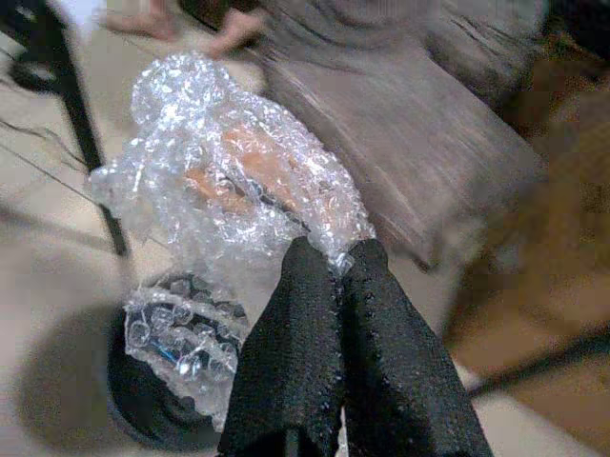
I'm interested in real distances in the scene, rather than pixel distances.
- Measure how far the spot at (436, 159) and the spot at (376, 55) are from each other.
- 29.7 cm
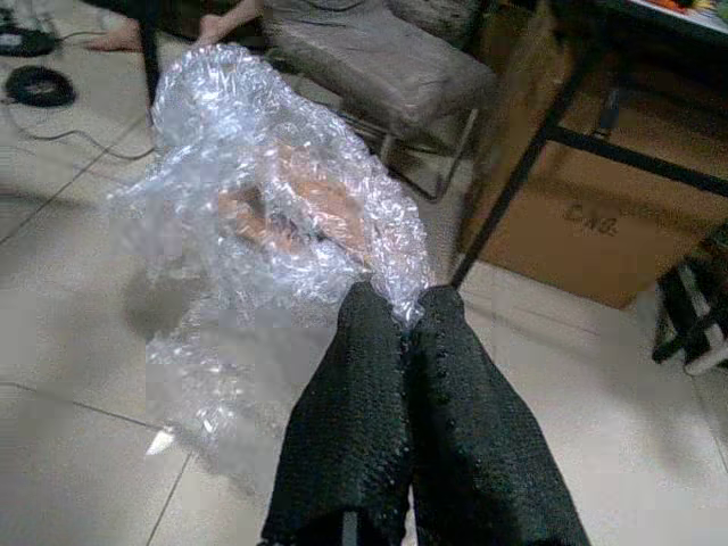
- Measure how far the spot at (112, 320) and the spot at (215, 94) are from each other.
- 93.0 cm
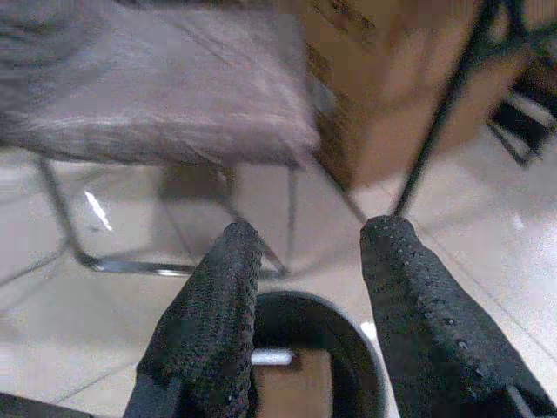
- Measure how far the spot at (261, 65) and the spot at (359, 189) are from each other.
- 51.3 cm
